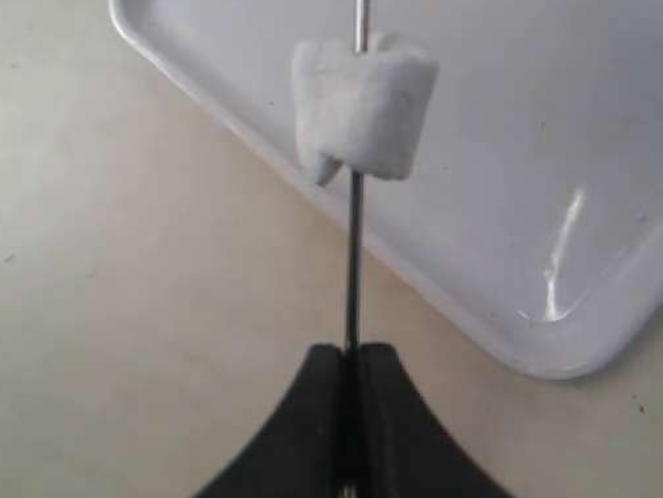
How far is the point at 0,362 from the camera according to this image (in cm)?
28.2

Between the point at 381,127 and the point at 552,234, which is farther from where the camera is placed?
the point at 552,234

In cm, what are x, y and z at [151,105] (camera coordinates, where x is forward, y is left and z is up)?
(28.3, 7.9, 6.3)

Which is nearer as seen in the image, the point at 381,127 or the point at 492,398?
the point at 381,127

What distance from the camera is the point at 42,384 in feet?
0.908

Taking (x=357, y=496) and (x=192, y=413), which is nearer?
(x=357, y=496)

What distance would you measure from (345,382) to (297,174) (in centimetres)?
16.8

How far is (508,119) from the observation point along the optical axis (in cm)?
25.1

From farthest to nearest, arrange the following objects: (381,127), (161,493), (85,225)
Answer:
(85,225), (161,493), (381,127)

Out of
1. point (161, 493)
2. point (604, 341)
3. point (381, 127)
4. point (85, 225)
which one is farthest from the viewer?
point (85, 225)

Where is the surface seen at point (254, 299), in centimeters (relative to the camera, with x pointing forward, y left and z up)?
(26.4, 3.1, -2.1)

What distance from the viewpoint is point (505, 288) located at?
0.801 feet

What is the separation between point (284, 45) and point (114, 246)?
112 mm

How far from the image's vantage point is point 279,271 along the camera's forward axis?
0.263 meters

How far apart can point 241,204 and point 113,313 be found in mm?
70

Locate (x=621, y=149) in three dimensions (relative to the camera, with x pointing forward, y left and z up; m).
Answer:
(0.241, -0.110, 0.038)

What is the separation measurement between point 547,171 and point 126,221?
175mm

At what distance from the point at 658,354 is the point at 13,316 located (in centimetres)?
25.8

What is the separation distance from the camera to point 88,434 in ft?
0.887

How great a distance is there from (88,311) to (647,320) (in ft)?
0.724

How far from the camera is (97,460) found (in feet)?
0.880

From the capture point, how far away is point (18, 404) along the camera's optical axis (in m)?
0.278

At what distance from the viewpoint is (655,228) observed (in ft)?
0.772
